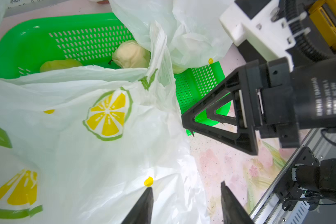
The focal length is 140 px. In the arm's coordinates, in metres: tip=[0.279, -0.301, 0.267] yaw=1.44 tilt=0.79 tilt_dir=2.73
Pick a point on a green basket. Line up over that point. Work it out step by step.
Green basket: pixel (25, 39)
Going straight down, the gripper lands at: (159, 170)
Error right in the picture: about -0.241 m
Error up in the picture: about 0.205 m
Picture right, in the arm's axes = (cos(yaw), sin(yaw)) = (cos(1.44), sin(1.44)) = (0.130, 0.991)
Picture up, in the arm's axes = (-sin(yaw), cos(yaw)) = (-0.991, 0.130)
Move = error right * picture right + error up * picture up = -0.241 * (0.130, 0.991) + 0.205 * (-0.991, 0.130) = (-0.234, -0.212) m
Target = tip + move = (0.279, -0.301) + (-0.234, -0.212) = (0.045, -0.513) m
Distance to move = sqrt((-0.234)^2 + (-0.212)^2) = 0.316 m
Lined up already (within 0.02 m)? 0.316 >= 0.02, so no
